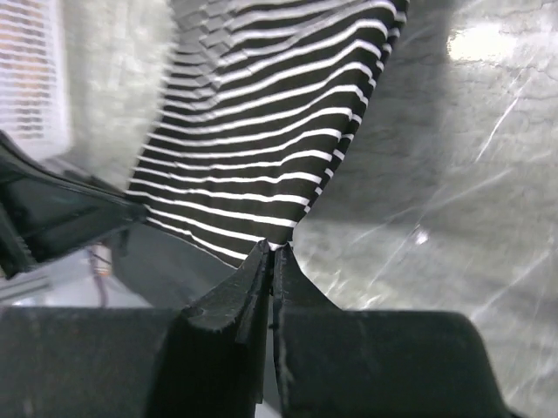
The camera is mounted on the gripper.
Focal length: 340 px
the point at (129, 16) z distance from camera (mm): 336
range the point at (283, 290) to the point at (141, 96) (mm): 326
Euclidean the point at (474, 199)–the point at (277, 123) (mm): 114
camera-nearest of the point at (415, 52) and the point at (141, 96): point at (415, 52)
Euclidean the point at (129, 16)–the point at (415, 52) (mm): 296
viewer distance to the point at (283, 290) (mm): 90
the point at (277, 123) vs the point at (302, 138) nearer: point at (302, 138)
